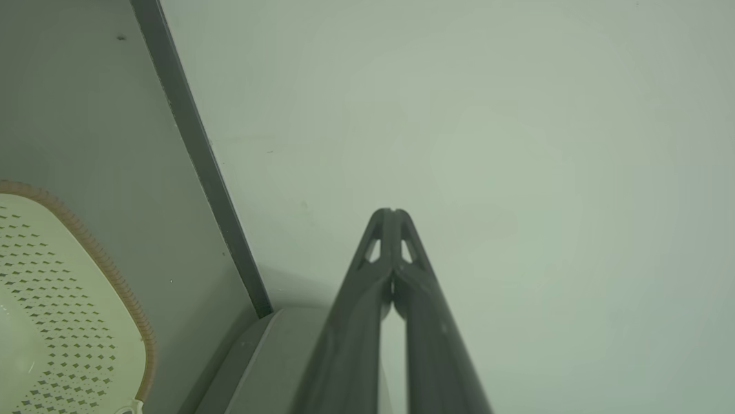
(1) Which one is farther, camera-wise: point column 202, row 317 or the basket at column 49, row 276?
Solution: Point column 202, row 317.
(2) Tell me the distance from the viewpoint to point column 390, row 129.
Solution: 59.3 centimeters.
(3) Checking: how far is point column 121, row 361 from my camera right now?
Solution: 40.2 centimeters.
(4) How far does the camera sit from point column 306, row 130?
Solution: 61.2 centimeters.
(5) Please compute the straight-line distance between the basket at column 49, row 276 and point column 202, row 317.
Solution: 41.6 centimeters.
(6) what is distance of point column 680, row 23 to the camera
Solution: 44.4 centimeters.
